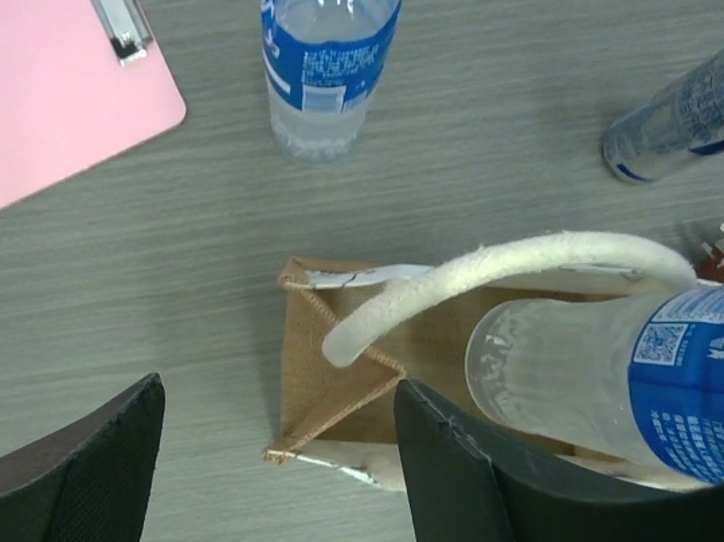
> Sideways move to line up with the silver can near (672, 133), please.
About 22.9 centimetres right, I think.
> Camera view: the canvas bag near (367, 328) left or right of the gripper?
My answer: right.
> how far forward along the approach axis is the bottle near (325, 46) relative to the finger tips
I'd say 14.9 centimetres.
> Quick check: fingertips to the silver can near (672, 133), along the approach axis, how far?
Approximately 20.2 centimetres.
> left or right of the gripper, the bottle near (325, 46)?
Right, no doubt.
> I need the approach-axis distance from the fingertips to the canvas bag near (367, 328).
I'd say 1.9 centimetres.
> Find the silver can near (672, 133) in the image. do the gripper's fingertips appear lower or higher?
In the image, the gripper's fingertips appear lower than the silver can near (672, 133).
